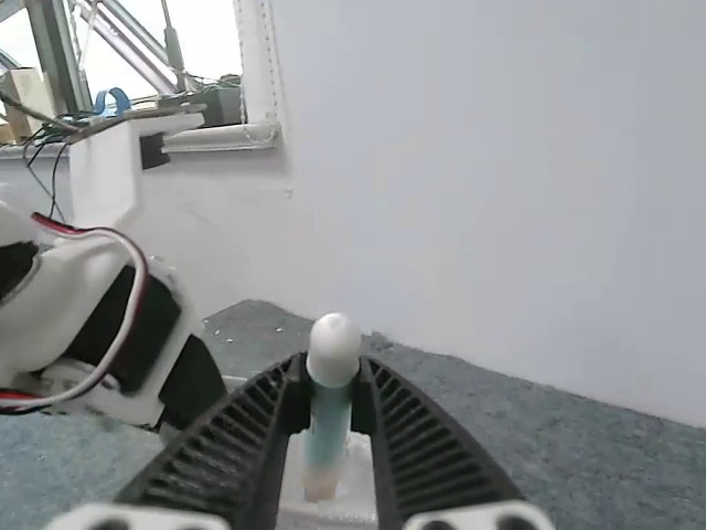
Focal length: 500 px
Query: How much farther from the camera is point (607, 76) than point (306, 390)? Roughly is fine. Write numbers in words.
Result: two hundred forty-three millimetres
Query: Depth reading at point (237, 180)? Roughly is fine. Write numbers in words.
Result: six hundred fifty-seven millimetres
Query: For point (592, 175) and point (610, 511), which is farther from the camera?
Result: point (592, 175)
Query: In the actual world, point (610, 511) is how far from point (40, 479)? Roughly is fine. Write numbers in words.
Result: four hundred thirty-seven millimetres
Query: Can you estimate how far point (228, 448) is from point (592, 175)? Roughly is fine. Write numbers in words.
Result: three hundred sixty-eight millimetres
